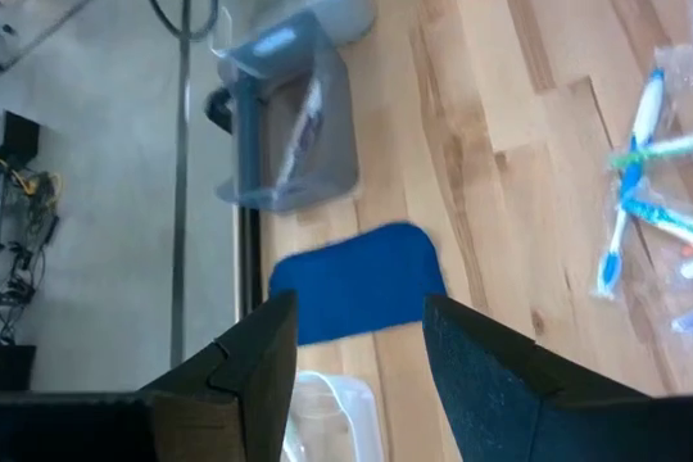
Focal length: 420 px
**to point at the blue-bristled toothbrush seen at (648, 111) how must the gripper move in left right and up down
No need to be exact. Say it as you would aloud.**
right: two hundred forty millimetres and up: thirty-seven millimetres

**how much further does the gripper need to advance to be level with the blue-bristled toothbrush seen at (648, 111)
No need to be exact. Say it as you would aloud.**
two hundred thirty-four millimetres

